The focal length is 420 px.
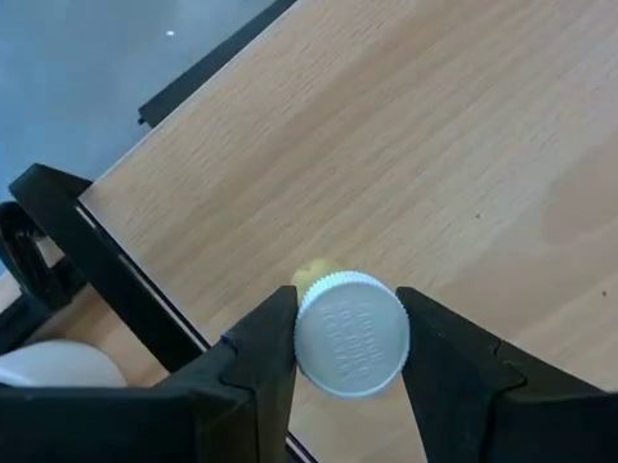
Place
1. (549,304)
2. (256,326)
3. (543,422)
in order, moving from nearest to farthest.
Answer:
(543,422) → (256,326) → (549,304)

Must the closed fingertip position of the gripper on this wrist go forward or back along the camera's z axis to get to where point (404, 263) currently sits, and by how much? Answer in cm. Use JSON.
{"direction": "forward", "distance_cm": 4.4}

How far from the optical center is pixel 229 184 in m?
0.154

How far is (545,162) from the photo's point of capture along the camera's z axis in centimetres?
15.4

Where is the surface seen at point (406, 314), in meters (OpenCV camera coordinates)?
(0.021, 0.018, 0.090)

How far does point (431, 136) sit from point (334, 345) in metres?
0.098

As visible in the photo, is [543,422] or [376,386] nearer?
[543,422]

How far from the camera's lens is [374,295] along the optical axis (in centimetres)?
8.9

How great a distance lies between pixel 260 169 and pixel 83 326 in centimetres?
21.8

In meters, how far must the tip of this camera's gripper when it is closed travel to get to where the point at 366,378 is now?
0.024

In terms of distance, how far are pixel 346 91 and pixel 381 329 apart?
99 millimetres

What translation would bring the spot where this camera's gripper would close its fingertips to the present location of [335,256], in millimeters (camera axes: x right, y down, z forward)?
(-2, -11, 43)

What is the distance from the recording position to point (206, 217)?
0.153 m

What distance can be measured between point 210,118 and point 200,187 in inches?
1.01

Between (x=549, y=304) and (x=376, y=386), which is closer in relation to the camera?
(x=376, y=386)

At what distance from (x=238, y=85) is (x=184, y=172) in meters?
0.038

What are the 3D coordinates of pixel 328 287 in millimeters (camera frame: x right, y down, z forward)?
(4, 12, 89)

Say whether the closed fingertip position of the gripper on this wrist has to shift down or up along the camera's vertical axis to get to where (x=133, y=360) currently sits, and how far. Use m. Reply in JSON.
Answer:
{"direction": "down", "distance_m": 0.070}

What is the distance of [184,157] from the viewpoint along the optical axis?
0.154 metres

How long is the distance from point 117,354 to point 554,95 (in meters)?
0.298

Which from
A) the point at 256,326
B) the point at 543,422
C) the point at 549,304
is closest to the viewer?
the point at 543,422

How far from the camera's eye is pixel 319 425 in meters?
0.150

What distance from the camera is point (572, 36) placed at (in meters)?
0.157

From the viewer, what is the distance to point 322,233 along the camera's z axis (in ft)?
0.502

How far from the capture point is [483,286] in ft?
0.500

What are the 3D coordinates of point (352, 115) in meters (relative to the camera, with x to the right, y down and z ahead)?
(0.016, -0.043, 0.155)

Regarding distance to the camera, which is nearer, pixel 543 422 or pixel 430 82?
pixel 543 422
